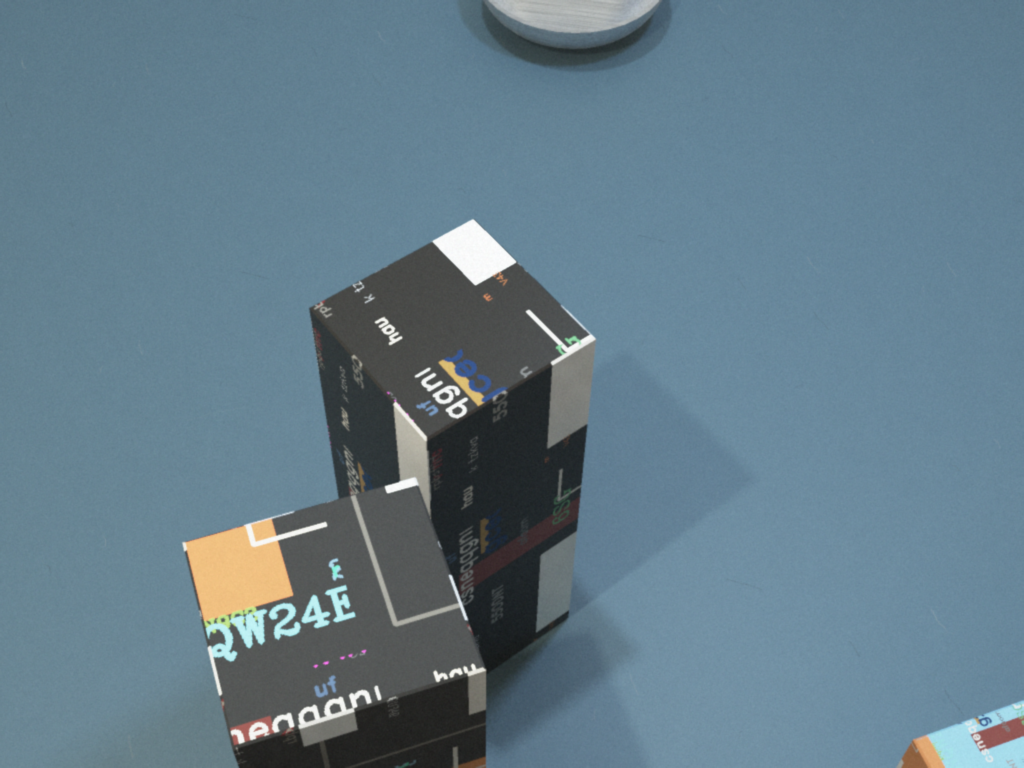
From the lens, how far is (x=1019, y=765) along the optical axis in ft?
1.611

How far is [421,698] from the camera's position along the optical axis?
1.300ft

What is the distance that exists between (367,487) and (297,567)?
0.114m

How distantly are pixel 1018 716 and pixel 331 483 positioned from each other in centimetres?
32.1

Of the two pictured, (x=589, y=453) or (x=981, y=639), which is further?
(x=589, y=453)

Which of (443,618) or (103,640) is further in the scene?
(103,640)

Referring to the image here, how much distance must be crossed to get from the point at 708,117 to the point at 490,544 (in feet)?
1.274

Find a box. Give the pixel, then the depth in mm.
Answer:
(467,420), 451 mm

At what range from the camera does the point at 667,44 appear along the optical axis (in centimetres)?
86.2

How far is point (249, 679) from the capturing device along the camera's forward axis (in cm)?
39.3

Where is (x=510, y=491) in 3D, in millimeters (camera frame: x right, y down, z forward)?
(-1, 38, 505)

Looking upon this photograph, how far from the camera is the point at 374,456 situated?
0.499 m

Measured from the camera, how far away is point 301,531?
1.383 feet

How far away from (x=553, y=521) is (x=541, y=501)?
2.2 cm

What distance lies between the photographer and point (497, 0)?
34.08 inches

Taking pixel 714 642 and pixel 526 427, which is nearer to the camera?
pixel 526 427

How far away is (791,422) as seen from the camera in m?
0.693

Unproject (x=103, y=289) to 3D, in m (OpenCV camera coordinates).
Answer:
(-0.213, -0.049, 0.738)
